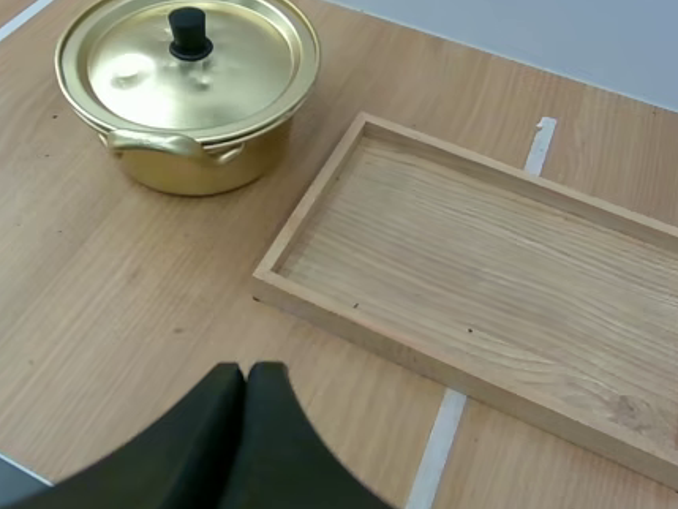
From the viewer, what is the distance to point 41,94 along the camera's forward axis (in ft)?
1.518

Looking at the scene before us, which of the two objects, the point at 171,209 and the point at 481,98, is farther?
the point at 481,98

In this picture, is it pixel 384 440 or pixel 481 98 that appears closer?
pixel 384 440

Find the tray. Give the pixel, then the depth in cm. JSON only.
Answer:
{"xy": [489, 256], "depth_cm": 39.7}

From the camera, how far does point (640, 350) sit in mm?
366

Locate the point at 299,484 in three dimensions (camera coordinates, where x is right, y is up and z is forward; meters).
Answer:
(-0.005, -0.027, 0.072)

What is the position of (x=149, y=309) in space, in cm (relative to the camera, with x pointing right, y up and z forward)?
(-11.4, -3.3, 36.6)

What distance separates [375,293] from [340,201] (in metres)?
0.074

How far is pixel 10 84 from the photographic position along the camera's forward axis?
1.528 ft

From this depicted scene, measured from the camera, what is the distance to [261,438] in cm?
8.6

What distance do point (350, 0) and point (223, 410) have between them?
0.522 meters

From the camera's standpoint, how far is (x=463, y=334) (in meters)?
0.363

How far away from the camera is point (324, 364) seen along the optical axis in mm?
355

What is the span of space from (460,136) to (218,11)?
0.661 ft

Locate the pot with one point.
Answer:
(190, 163)

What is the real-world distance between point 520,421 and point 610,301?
10.0 cm

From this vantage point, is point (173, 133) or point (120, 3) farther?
point (120, 3)

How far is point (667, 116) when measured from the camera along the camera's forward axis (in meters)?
0.500

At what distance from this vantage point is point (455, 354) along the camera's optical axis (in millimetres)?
356
